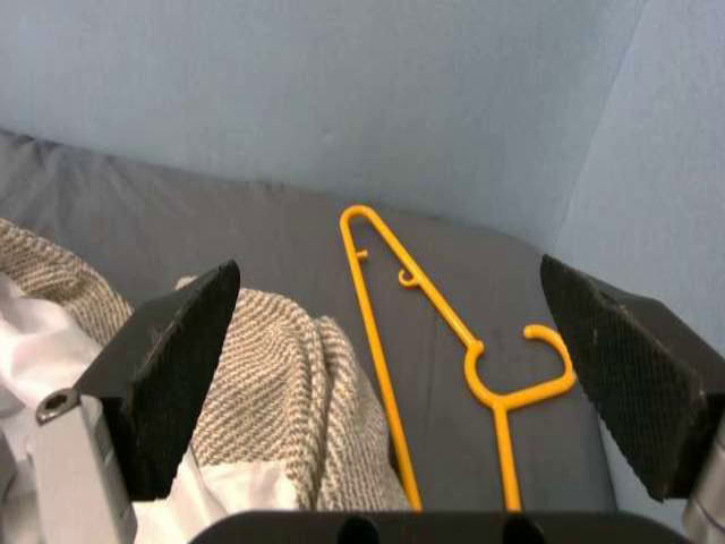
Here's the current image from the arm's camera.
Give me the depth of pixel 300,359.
About 250 millimeters.
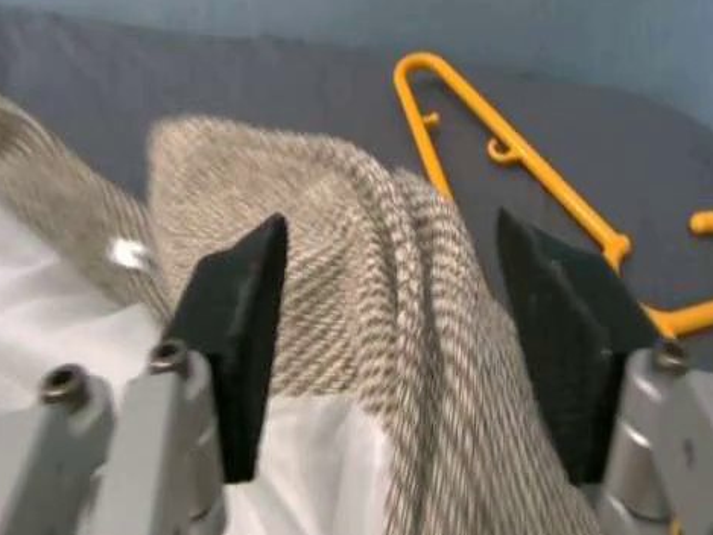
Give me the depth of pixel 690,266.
About 318 millimeters.
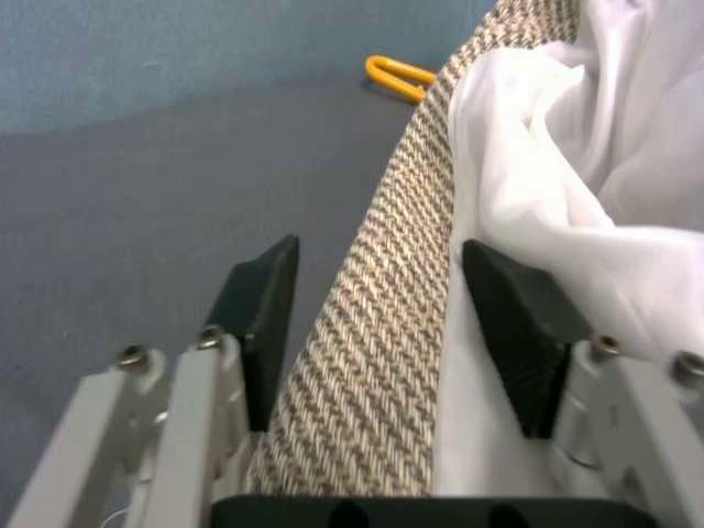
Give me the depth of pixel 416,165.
About 162 millimeters.
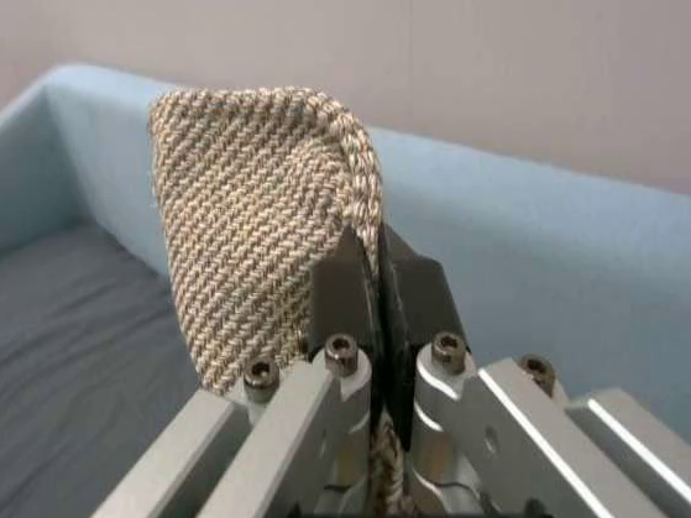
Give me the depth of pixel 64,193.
About 1215 millimeters.
